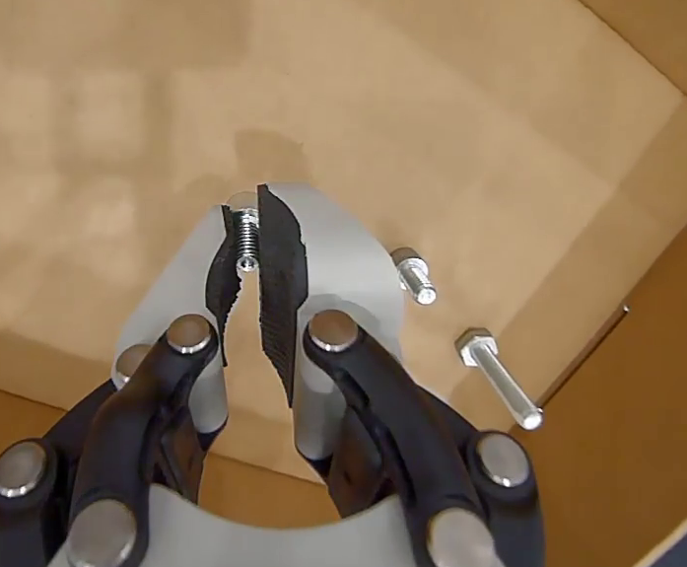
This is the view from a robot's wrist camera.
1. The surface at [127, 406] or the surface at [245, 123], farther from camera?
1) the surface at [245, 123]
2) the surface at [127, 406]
1
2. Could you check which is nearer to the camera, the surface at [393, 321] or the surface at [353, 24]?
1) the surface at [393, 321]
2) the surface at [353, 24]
1
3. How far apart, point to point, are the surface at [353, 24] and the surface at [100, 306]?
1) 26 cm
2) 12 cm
2
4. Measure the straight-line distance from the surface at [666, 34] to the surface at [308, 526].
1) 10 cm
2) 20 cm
2
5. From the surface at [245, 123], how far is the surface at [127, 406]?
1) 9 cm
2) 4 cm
1
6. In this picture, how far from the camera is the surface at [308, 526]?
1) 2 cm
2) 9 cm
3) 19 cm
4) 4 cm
3
